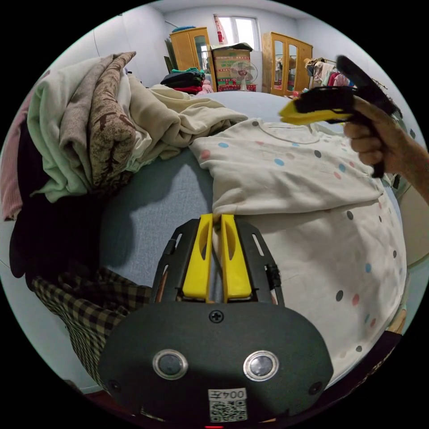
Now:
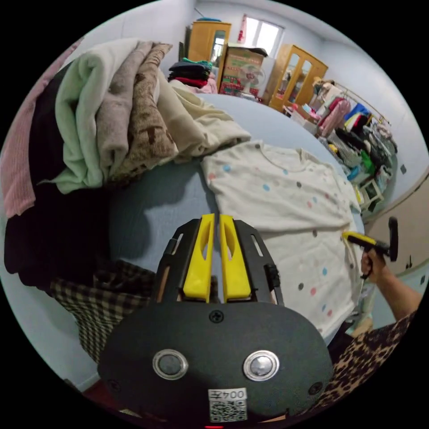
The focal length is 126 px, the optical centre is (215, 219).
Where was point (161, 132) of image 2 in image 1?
[114, 116]
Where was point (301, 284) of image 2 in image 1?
[342, 290]
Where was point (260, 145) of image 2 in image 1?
[259, 122]
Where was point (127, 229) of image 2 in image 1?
[114, 234]
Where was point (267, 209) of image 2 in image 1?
[279, 187]
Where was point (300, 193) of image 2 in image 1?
[322, 164]
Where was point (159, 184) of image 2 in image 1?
[146, 183]
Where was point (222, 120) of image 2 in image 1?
[210, 108]
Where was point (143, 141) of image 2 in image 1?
[96, 130]
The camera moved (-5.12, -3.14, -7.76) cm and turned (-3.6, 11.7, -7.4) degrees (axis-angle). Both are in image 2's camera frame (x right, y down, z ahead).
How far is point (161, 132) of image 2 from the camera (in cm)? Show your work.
Match in image 1: (114, 116)
Lens distortion: too large to triangulate
Depth by eye ≈ 13.4 cm
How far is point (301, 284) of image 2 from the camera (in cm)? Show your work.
Match in image 1: (342, 290)
Lens distortion: too large to triangulate
Depth by eye ≈ 23.0 cm
